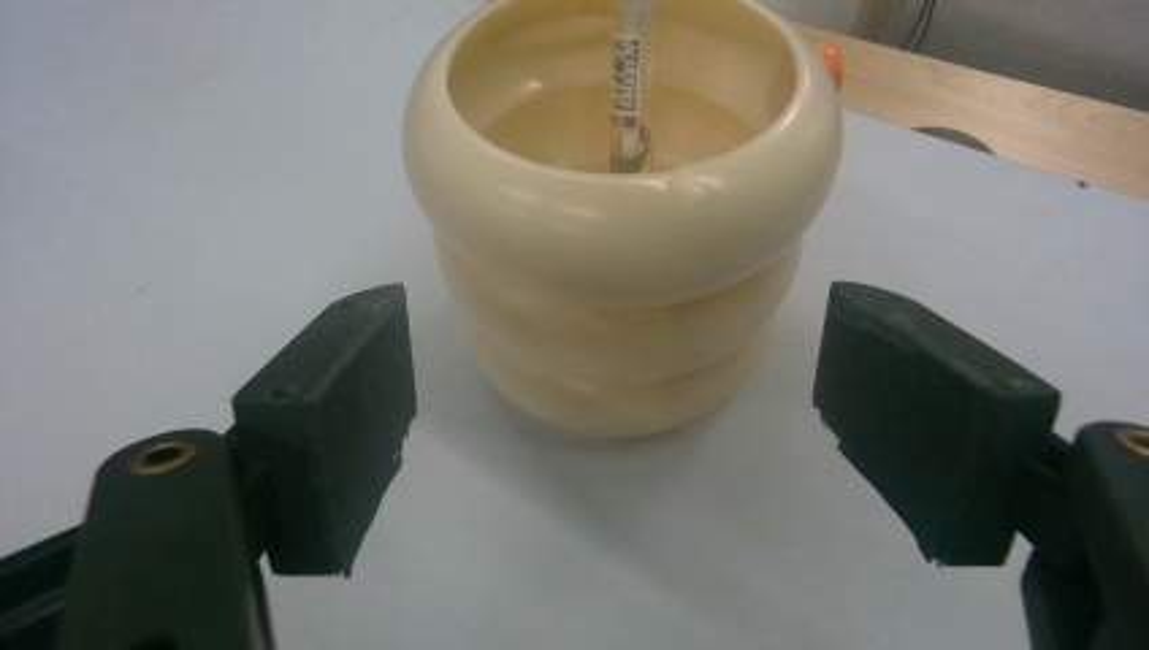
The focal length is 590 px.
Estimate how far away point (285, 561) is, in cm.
7.2
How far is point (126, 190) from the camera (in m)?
0.263
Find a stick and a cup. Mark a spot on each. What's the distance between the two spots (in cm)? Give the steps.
Stick: pixel (627, 82), depth ≈ 15.5 cm
Cup: pixel (624, 255), depth ≈ 11.2 cm
Difference across the image ≈ 5.1 cm
Depth difference = 15.5 - 11.2 = 4.3 cm
Distance = sqrt(difference across the image^2 + depth difference^2) = sqrt(5.1^2 + 4.3^2) = 6.7 cm
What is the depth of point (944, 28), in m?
1.518
